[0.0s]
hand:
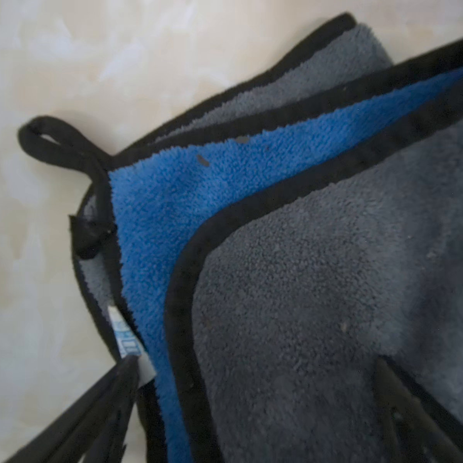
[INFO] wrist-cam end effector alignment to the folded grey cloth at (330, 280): 1 in right, then 1 in up.
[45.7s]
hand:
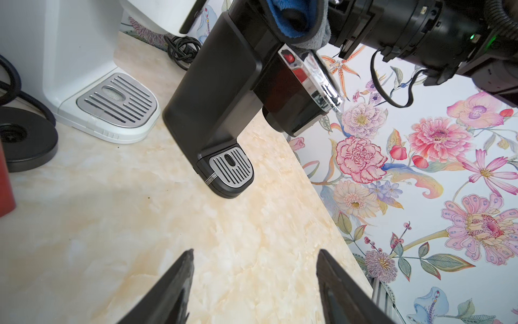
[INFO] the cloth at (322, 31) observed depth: 8 in.
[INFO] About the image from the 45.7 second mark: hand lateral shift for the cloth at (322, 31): 3 in right.
